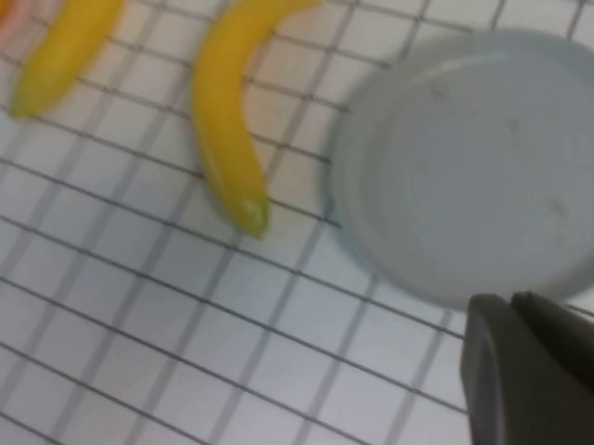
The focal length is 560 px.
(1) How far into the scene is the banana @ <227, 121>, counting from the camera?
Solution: 371 millimeters.
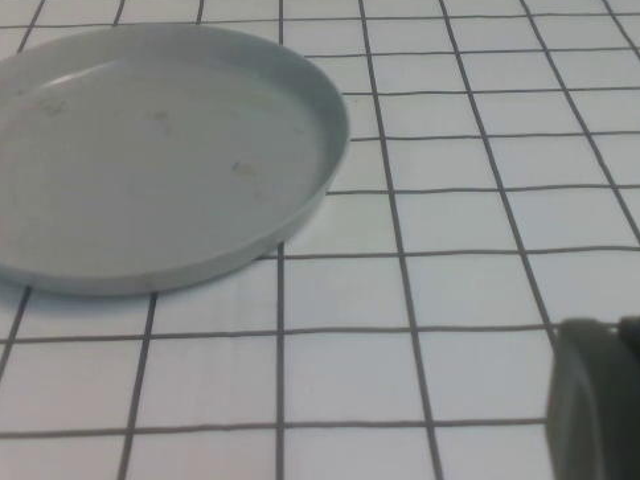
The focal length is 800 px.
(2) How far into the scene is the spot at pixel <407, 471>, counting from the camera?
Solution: 256 millimeters.
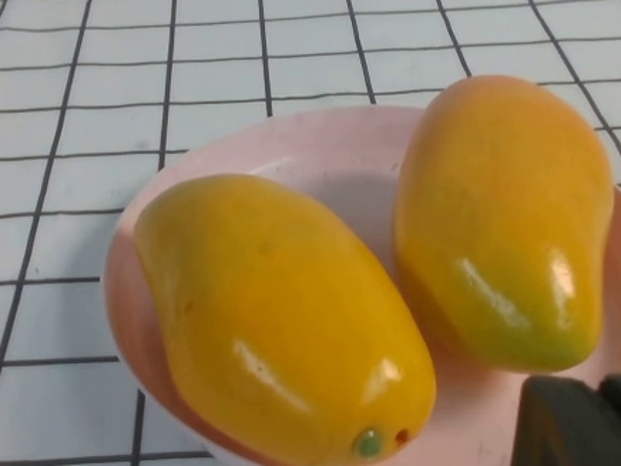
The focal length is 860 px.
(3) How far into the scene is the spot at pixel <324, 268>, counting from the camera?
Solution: 226 millimeters.
